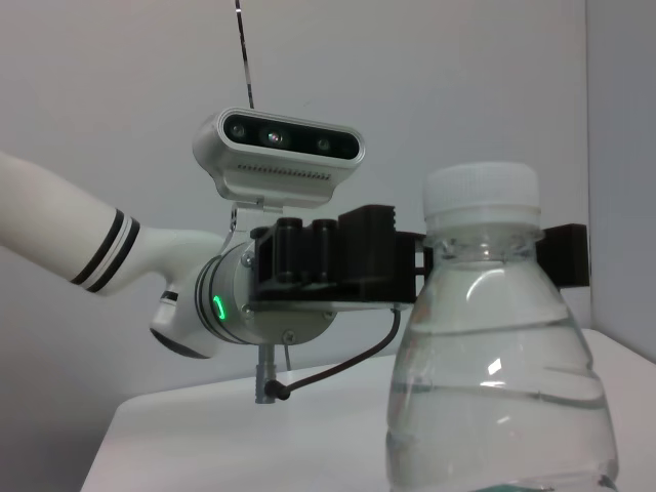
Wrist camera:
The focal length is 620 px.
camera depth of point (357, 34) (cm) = 70
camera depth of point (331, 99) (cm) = 71
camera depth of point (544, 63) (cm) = 74
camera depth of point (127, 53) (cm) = 66
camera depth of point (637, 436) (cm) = 55
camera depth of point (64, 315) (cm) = 71
